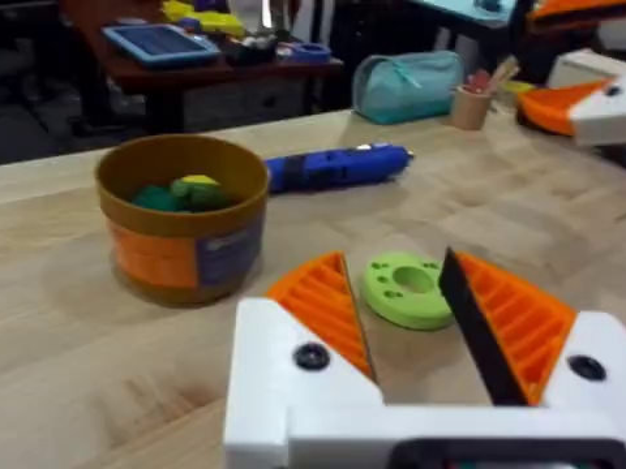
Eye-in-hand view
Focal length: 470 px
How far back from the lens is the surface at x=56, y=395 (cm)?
29.1 cm from the camera.
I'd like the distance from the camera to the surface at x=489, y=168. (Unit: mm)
Approximately 729 mm.
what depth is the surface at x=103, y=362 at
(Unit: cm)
About 31.6 cm.
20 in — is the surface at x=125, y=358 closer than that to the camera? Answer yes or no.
yes
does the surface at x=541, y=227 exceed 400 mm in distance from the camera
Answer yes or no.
yes
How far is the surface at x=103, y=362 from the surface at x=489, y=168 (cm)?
Estimated: 60.9 cm.
